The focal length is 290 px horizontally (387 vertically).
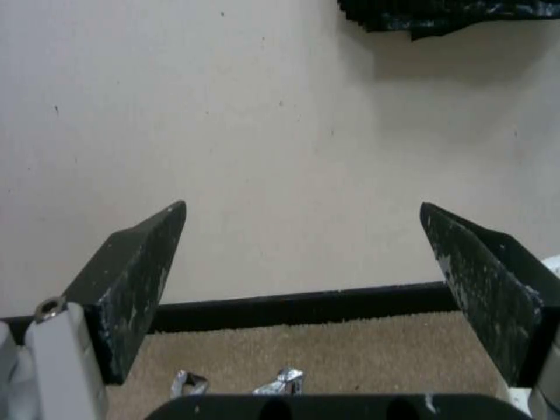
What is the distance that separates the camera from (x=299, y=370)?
0.486 metres

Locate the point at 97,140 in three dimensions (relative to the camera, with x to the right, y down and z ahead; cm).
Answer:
(-27.4, -8.0, 42.5)

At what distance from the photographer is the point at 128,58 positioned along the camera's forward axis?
0.383 meters

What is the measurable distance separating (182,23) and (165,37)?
27 millimetres

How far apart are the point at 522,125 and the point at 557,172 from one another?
95 mm

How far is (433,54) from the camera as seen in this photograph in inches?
14.93

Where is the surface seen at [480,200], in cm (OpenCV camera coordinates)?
(32.8, -1.4, 45.7)

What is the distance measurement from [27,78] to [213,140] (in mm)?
261

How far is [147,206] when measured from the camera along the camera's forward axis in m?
0.466

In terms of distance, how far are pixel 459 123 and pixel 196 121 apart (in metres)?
0.386

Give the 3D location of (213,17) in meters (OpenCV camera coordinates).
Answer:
(-0.085, -0.189, 0.366)

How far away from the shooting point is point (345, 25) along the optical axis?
368mm

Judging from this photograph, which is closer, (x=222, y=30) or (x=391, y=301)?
(x=222, y=30)

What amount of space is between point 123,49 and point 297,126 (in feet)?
0.819

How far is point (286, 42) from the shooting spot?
0.376 meters

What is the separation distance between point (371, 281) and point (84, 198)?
50.2 cm

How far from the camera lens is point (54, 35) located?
14.63 inches

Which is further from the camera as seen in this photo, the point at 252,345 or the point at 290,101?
the point at 252,345

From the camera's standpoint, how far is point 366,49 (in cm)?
37.8

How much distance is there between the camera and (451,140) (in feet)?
1.385
